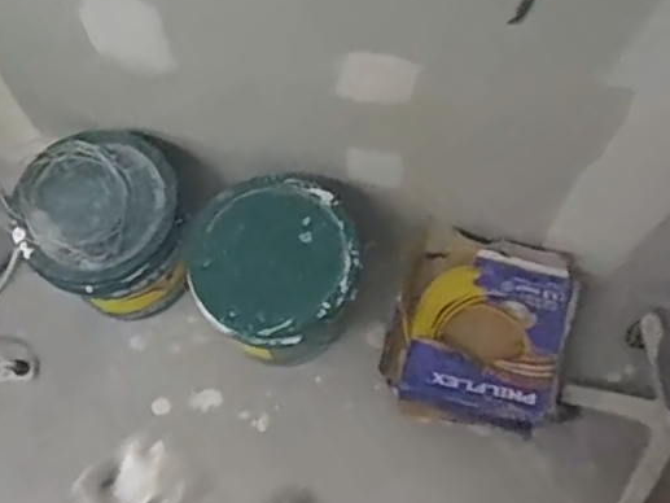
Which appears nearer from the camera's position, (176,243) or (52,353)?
(176,243)

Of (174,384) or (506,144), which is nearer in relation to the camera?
(506,144)

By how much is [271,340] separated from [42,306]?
530 millimetres

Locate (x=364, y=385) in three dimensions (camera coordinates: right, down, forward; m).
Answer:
(0.056, 0.258, 1.485)

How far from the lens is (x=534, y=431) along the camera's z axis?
1.388m

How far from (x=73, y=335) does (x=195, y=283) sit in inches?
14.82

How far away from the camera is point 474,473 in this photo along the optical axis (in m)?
1.438

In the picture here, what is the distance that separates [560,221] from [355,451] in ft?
1.878

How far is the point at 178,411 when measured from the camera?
1.515m

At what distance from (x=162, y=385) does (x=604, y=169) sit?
90.9cm

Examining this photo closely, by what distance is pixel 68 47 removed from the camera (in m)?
1.237

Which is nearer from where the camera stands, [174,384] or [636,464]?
[636,464]

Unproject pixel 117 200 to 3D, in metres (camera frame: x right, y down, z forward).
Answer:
(-0.380, -0.089, 1.316)

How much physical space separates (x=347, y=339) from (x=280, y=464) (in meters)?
0.271

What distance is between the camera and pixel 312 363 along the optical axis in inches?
58.96

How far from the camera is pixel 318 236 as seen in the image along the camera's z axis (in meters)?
1.289

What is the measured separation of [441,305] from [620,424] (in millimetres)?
359

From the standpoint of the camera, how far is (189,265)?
129.0cm

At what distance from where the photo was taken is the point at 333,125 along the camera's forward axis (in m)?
1.376

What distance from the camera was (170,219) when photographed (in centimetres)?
132.0

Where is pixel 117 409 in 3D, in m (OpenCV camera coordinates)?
(-0.432, 0.313, 1.502)
